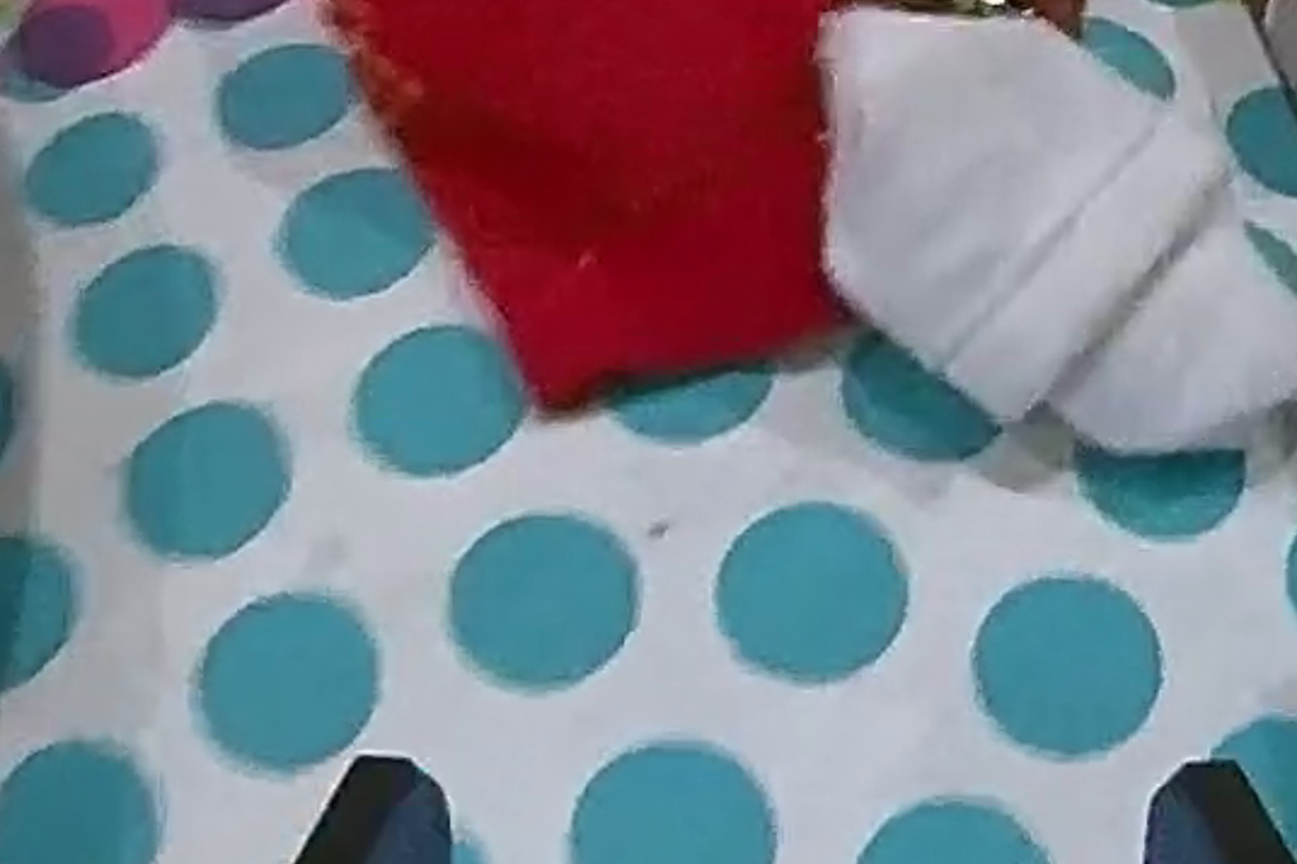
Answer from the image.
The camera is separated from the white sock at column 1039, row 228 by 17.6 cm.
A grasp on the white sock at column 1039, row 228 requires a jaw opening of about 4.3 cm.
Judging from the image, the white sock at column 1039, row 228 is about 6.9 cm long.
